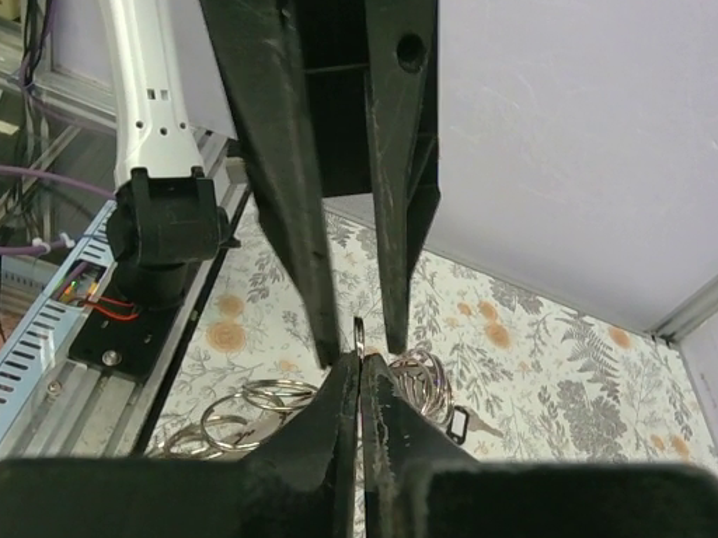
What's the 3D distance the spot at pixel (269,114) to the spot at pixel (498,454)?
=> Looks like 20.7 inches.
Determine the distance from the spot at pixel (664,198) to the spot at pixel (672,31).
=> It's about 9.0 inches.
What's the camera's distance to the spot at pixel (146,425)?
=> I'd say 18.0 inches.
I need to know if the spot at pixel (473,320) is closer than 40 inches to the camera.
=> yes
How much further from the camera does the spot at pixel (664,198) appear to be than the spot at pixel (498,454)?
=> My estimate is 6.8 inches.
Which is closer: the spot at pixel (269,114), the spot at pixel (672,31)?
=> Looks like the spot at pixel (269,114).
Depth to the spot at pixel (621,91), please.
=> Maybe 26.2 inches.
